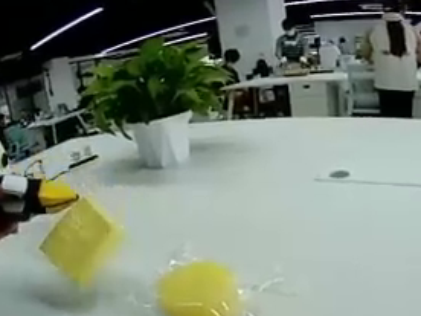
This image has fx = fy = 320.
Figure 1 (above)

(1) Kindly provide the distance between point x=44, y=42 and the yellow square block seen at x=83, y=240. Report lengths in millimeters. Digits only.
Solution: 6628
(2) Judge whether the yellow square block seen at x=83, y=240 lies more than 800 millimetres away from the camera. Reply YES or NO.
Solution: NO
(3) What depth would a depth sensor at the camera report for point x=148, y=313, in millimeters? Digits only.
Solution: 312
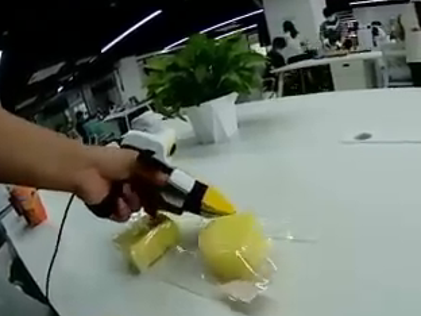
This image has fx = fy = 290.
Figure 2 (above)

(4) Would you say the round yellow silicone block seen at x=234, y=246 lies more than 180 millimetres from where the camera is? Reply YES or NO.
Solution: YES
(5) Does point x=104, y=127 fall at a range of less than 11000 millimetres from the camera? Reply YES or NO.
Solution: YES
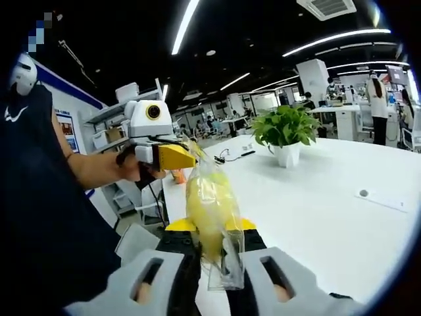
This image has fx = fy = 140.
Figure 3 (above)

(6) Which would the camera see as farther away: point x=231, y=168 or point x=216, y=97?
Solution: point x=216, y=97
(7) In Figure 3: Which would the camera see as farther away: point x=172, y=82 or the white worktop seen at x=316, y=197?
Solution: point x=172, y=82
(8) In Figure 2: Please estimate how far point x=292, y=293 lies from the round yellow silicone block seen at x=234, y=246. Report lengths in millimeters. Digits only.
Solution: 80
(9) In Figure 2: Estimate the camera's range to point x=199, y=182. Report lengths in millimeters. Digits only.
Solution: 377
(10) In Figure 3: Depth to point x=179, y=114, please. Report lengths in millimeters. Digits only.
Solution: 5765
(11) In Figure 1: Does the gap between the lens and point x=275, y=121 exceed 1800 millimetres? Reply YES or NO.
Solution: NO
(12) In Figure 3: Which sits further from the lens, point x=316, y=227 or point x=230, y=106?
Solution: point x=230, y=106
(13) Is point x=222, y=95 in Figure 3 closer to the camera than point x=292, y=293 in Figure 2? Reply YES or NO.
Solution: NO
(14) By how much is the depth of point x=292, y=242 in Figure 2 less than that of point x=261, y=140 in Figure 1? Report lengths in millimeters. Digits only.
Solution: 594
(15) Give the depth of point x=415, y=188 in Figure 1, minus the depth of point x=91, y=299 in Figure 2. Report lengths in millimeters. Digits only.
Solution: 108
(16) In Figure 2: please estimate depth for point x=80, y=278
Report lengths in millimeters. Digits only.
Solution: 424
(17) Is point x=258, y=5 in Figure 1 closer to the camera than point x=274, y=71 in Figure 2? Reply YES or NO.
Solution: NO
